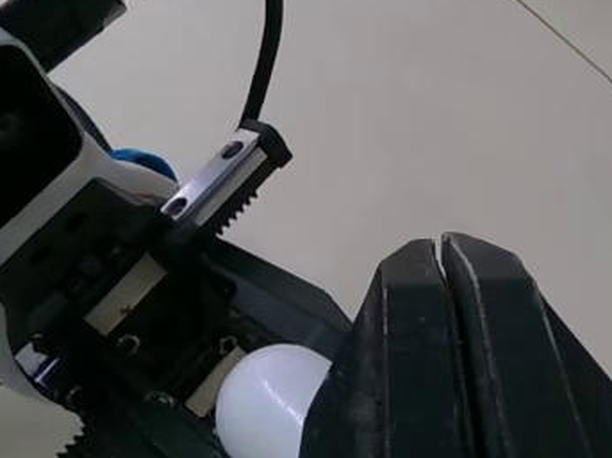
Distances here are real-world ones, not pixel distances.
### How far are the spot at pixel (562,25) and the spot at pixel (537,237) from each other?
about 16.2 centimetres

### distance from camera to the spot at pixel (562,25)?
about 40.0 centimetres

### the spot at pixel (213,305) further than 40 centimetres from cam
no

